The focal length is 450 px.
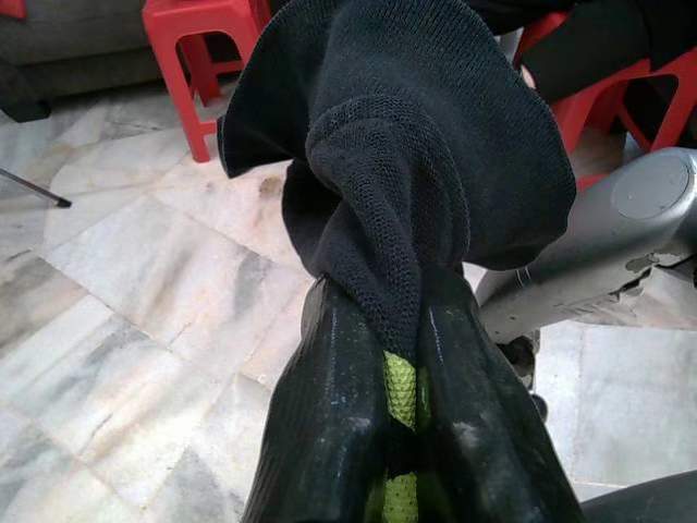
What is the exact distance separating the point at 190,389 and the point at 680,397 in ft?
3.257

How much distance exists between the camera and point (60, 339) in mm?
1048

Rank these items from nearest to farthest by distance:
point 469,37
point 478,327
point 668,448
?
1. point 478,327
2. point 469,37
3. point 668,448

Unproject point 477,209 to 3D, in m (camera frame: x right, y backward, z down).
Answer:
(0.030, -0.105, -0.012)

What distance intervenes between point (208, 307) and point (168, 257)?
0.210m

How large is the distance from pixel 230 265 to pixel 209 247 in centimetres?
8.7

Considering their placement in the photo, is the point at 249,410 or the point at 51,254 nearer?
the point at 249,410

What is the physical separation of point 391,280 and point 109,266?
1.269m

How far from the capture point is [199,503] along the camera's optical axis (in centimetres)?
81.8

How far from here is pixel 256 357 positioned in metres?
0.970

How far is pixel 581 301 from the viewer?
0.367 meters

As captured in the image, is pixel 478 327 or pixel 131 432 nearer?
pixel 478 327

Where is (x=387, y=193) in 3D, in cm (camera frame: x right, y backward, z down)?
(0.6, -7.5, -1.1)

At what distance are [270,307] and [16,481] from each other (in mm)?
605

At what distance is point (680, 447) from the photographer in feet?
2.621

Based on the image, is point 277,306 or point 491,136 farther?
point 277,306

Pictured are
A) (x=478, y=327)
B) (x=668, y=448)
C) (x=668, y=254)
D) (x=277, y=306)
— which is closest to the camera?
(x=478, y=327)

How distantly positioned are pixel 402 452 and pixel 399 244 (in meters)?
0.031

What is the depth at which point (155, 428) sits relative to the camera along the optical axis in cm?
90.4

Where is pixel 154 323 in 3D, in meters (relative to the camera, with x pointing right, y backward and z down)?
(-0.472, -1.044, 0.150)

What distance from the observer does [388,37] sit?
10.3 centimetres

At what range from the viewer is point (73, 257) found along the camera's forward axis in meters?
1.190

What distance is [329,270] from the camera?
0.075 metres
